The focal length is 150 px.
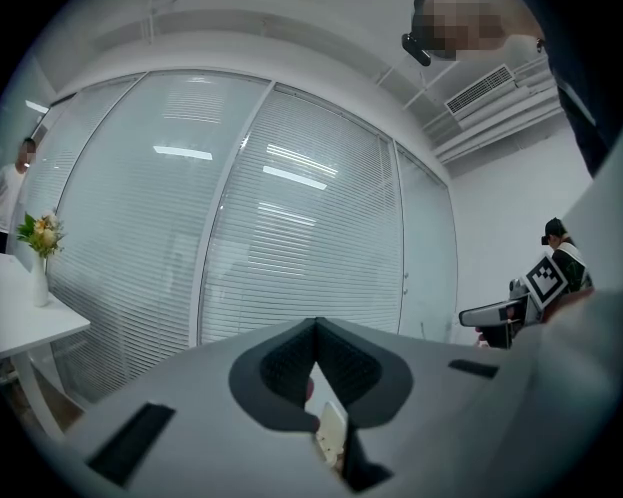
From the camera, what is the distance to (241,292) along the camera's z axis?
467mm

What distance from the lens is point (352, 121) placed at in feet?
2.417

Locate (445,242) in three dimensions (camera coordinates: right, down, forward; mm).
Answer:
(1072, -49, 972)

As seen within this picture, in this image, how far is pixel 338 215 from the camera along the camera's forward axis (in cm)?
61.9

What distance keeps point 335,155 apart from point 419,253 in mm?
744

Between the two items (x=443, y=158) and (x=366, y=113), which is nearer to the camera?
(x=366, y=113)

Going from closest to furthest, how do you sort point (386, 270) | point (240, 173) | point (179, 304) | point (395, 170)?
1. point (179, 304)
2. point (240, 173)
3. point (386, 270)
4. point (395, 170)

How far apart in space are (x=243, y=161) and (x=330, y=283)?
579mm

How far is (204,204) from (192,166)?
0.165 m

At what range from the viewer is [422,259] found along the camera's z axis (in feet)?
2.679

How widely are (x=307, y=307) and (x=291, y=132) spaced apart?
749mm

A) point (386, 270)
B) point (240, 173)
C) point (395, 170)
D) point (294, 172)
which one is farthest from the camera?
point (395, 170)

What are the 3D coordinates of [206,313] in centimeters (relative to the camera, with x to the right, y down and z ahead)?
(-34.6, 21.4, 41.9)

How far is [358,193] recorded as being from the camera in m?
0.670

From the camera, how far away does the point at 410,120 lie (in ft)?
3.443

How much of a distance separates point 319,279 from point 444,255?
42.20 inches

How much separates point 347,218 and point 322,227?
5.11 inches

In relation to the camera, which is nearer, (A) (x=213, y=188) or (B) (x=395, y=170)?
(A) (x=213, y=188)

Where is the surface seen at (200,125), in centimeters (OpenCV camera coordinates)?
(-45.9, -50.7, 43.0)

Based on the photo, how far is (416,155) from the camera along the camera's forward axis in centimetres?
91.6

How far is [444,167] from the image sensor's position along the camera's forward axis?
3.852 ft

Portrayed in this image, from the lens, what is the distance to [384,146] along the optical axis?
0.802 metres

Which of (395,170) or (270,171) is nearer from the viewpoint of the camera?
(270,171)
